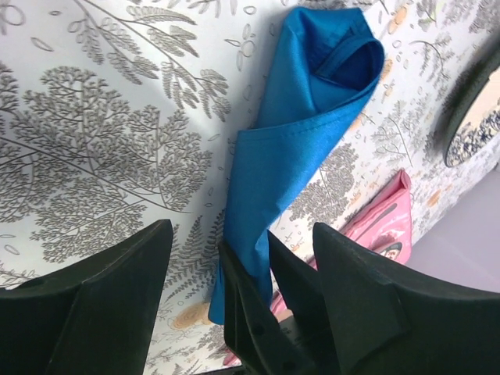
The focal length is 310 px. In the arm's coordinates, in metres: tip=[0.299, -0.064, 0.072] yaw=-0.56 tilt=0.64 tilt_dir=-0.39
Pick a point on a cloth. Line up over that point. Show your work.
Cloth: at (323, 77)
Where the gripper would land: (186, 168)
Offset right in the image ≈ 0.083 m
Offset up in the image ≈ 0.041 m
Image right, in the arm's axes = (cos(yaw), sin(yaw)) = (cos(-0.56), sin(-0.56)) = (0.847, -0.531)
Image up, in the arm's axes = (-sin(yaw), cos(yaw)) = (0.531, 0.847)
Move = offset right * image right + offset up * image up = 0.083 * (0.847, -0.531) + 0.041 * (0.531, 0.847) = (0.092, -0.009) m
New position = tip + move = (0.299, -0.064) + (0.092, -0.009) = (0.391, -0.073) m
Length of the move = sqrt(0.092^2 + (-0.009)^2) = 0.092 m
Lined up to begin with (within 0.02 m)? 0.092 >= 0.02, so no
